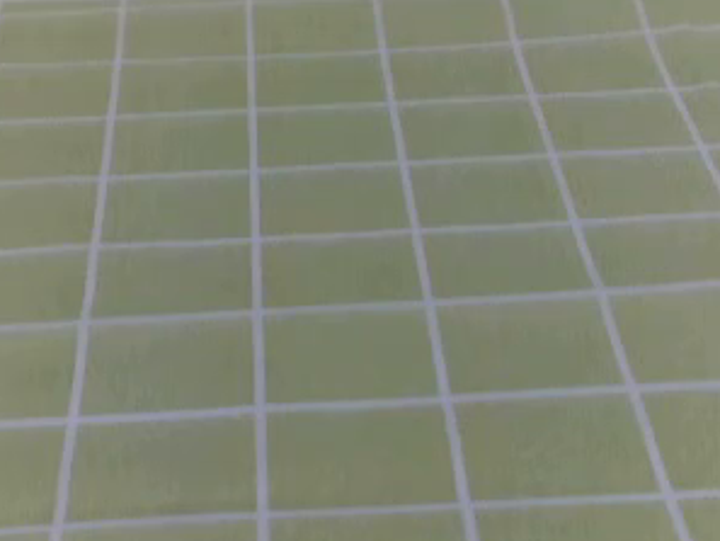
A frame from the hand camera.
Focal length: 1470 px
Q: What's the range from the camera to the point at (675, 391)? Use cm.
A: 38.2
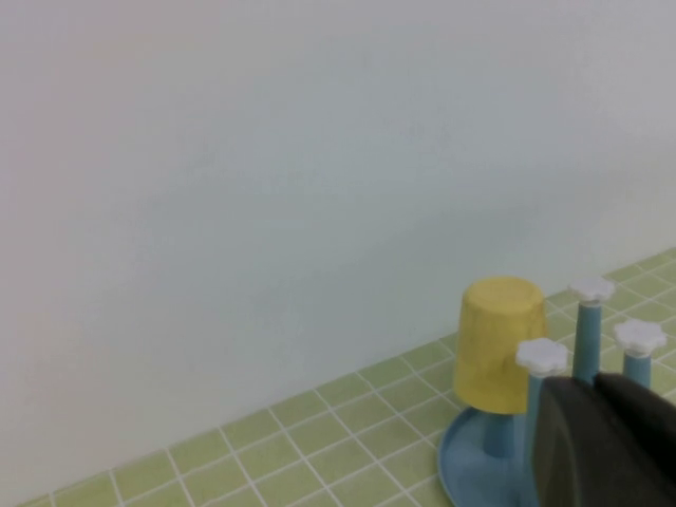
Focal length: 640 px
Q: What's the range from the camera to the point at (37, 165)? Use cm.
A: 43.1
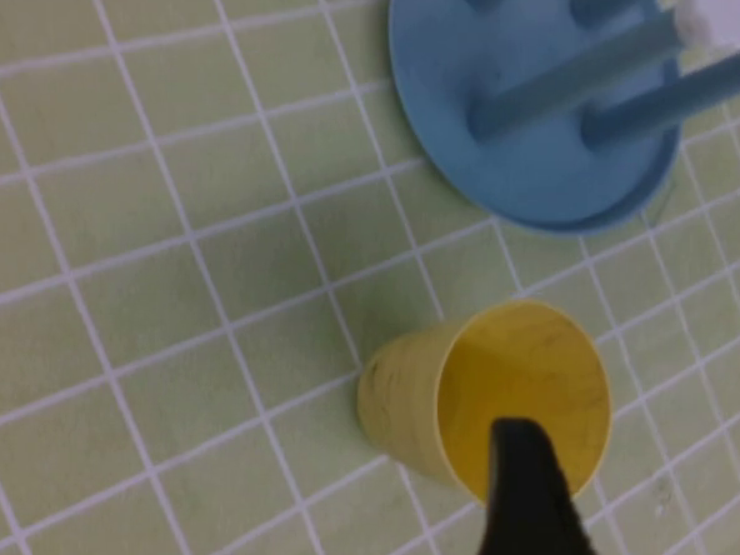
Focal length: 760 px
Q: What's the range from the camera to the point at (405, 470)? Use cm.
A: 33.8
